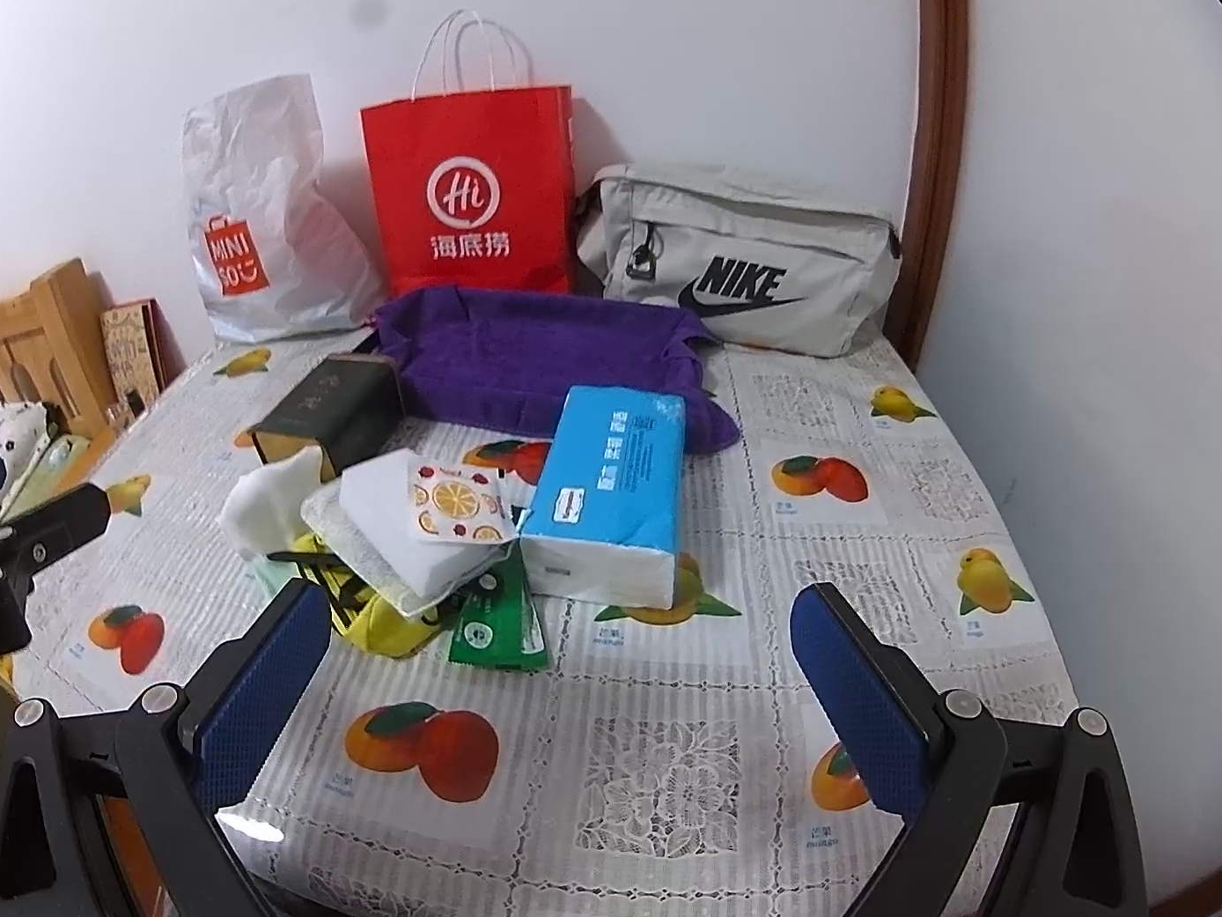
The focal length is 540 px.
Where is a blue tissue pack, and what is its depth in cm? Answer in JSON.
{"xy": [601, 519], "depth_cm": 29.9}
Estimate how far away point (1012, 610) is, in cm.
26.9
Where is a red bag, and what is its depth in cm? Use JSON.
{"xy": [469, 173], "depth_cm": 55.3}
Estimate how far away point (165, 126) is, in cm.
60.5
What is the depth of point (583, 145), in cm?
63.5
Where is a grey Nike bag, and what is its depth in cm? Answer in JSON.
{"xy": [782, 268], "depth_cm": 52.5}
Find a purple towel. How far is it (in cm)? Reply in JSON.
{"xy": [489, 359], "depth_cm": 55.7}
